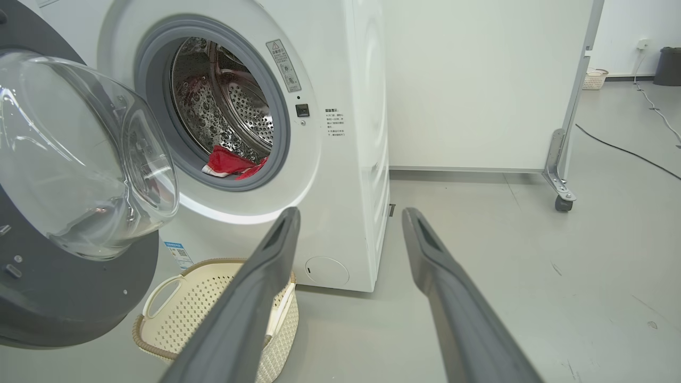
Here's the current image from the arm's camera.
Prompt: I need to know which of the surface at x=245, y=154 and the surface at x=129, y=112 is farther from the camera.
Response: It would be the surface at x=245, y=154.

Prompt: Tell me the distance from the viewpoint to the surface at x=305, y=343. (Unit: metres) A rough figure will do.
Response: It's roughly 0.55 m from the lens.

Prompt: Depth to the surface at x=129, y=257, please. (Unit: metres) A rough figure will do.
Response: Around 0.38 m.

